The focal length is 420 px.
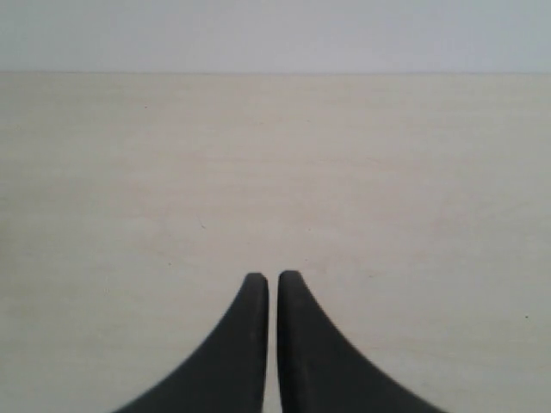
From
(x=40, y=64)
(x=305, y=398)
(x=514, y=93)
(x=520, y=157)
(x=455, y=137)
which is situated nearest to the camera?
(x=305, y=398)

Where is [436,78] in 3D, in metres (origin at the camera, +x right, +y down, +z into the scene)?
(0.236, -0.161, 0.620)

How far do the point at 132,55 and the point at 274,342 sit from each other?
2.119ft

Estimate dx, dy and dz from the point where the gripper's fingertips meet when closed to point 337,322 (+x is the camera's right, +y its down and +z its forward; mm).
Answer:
(45, 61, 180)

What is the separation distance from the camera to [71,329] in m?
0.304

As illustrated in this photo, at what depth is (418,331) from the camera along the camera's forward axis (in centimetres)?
29.2

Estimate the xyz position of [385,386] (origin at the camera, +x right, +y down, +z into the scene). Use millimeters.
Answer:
(17, 30, 66)

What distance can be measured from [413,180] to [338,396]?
1.279ft

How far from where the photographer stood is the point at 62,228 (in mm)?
390

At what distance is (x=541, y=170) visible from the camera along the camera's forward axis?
434mm

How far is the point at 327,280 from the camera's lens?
0.329m

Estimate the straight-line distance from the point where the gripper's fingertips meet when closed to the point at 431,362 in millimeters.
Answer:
200

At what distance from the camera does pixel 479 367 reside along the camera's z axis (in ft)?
0.887

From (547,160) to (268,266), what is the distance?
0.321 metres

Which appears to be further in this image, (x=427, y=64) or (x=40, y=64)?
(x=40, y=64)

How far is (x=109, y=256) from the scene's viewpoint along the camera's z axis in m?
0.359

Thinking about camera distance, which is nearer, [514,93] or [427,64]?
[514,93]

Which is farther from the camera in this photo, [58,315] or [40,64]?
[40,64]

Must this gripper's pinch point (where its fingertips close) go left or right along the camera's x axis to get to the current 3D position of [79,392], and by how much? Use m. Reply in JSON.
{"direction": "left", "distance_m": 0.121}

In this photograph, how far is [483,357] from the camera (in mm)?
275

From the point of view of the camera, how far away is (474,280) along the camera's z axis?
325 mm

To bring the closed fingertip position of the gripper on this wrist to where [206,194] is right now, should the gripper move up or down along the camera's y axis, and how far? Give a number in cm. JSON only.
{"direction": "up", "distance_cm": 2.8}

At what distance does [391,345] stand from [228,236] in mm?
161

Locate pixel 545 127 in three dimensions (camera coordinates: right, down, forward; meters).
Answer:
(0.316, -0.072, 0.500)

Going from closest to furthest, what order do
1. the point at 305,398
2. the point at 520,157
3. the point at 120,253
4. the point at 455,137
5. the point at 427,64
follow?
the point at 305,398
the point at 120,253
the point at 520,157
the point at 455,137
the point at 427,64

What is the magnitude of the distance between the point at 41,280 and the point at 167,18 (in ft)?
1.403

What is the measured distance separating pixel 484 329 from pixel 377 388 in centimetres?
26.7
